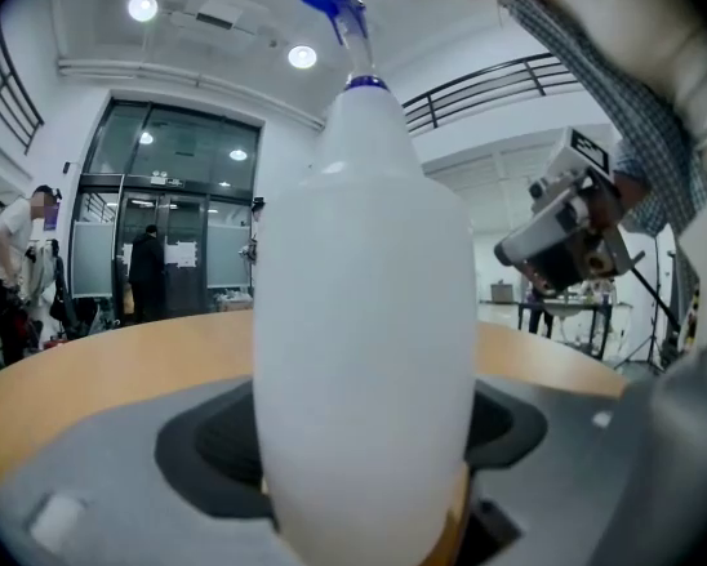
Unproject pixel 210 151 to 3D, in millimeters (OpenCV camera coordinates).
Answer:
(-2442, -2262, 2480)

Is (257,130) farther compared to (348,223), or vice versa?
(257,130)

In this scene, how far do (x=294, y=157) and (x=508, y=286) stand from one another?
562.2cm

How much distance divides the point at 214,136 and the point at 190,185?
1051 mm

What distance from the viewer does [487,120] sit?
139.0 cm

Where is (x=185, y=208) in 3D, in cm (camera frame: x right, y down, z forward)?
(-264.7, -117.4, 235.6)

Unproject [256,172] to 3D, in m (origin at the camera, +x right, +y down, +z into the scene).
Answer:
(-1.750, -2.002, 2.984)

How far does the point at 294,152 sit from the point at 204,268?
107.19 inches

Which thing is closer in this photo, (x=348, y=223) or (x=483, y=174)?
(x=348, y=223)

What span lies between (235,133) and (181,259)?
8.203ft

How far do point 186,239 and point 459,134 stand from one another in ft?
12.952

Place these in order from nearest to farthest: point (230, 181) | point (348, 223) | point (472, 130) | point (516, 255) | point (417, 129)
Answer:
point (348, 223)
point (516, 255)
point (472, 130)
point (417, 129)
point (230, 181)

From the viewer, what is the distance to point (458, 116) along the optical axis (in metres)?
1.633

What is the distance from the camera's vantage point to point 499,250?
0.153 meters

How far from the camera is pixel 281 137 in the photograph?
10.012ft

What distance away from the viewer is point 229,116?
247.8cm

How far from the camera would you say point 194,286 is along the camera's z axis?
99.95 inches

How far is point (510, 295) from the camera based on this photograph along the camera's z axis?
13.130 feet

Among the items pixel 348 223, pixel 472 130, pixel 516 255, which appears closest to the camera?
pixel 348 223

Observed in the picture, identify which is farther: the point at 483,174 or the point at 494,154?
the point at 483,174

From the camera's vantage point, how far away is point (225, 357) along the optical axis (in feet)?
0.805

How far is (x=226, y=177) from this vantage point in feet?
9.037

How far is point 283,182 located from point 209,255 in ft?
6.026
